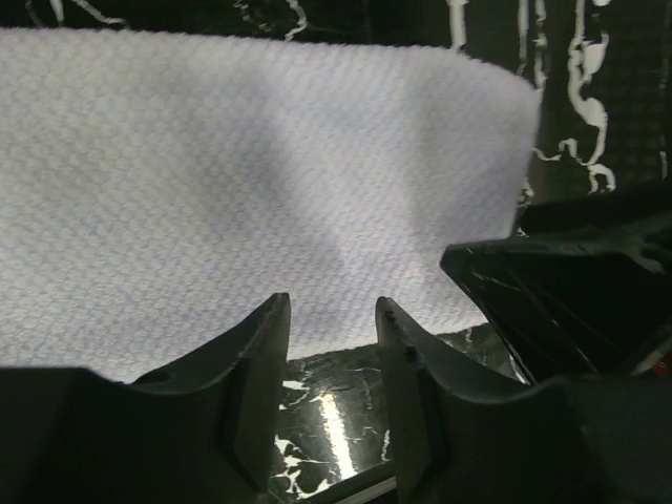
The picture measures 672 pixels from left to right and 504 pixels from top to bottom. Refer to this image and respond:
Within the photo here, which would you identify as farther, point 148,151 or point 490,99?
point 490,99

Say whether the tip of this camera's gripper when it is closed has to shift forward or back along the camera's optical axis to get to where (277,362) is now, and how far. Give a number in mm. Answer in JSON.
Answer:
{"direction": "back", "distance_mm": 30}

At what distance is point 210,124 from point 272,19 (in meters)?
0.048

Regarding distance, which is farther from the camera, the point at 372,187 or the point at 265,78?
the point at 372,187

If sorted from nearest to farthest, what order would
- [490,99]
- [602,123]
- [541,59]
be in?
[490,99], [541,59], [602,123]

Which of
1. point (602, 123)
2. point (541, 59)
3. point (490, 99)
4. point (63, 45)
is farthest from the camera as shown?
point (602, 123)

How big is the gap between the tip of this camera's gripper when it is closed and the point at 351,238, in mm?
39

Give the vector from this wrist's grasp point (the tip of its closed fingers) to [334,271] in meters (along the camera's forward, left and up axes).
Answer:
(0.030, -0.001, 0.013)

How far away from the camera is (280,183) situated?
6.39 inches

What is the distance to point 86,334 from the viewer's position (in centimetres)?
15.5

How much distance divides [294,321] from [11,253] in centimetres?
10.8

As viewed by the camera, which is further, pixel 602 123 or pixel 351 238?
pixel 602 123

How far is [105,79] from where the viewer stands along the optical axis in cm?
13.9

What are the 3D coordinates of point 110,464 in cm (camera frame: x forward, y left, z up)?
(4.0, 2.2, -2.0)

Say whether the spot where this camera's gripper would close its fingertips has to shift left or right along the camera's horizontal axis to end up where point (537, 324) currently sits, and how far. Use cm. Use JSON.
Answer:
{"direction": "right", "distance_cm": 7.3}

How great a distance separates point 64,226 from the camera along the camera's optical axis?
5.74 inches

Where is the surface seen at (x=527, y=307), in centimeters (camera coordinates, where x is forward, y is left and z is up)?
(14.7, -6.9, -1.8)

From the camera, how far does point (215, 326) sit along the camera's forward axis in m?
0.169

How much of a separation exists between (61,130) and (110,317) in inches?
2.73

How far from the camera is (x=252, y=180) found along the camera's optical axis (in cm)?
16.0

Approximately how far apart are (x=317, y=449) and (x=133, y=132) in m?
0.182

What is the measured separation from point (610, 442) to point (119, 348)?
0.169 meters

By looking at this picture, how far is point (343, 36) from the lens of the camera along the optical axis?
165 millimetres

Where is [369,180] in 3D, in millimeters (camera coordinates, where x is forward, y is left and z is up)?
(171, -13, 32)

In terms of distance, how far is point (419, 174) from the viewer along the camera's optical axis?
0.176 metres

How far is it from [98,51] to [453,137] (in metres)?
0.136

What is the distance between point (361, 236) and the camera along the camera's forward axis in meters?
0.178
